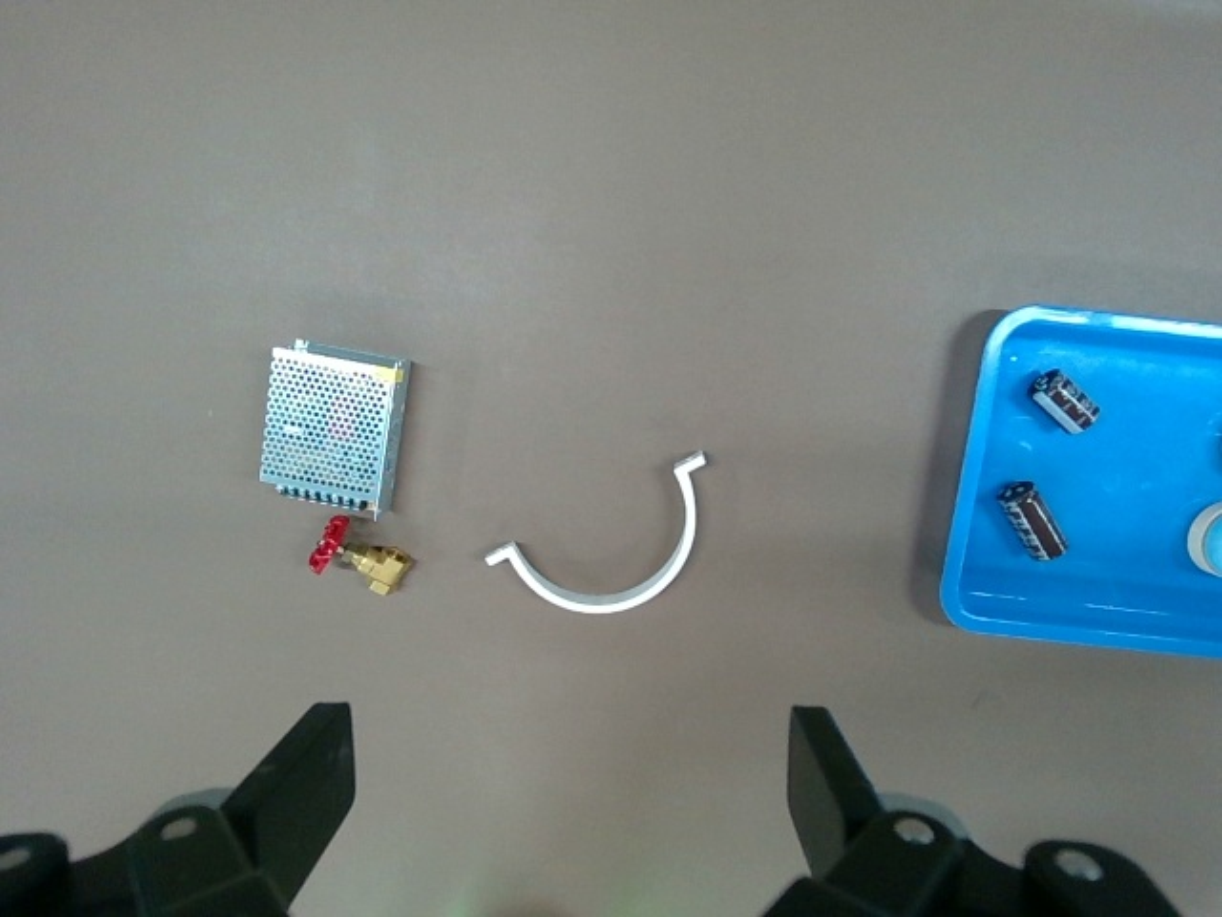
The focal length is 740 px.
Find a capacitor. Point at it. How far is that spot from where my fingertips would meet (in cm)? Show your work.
Where the fingertips would meet: at (570, 746), depth ≈ 16.4 cm
Capacitor: at (1030, 520), depth ≈ 58.7 cm
Forward = object depth - fingertip depth = 58.7 - 16.4 = 42.3 cm
Right of the fingertips ≈ 34.0 cm
Down from the fingertips ≈ -1.9 cm
Total distance = √(forward² + right² + down²) = √(42.3² + 34.0² + (-1.9)²) = 54.3 cm
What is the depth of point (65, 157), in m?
0.59
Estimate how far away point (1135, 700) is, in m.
0.64
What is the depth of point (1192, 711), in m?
0.64
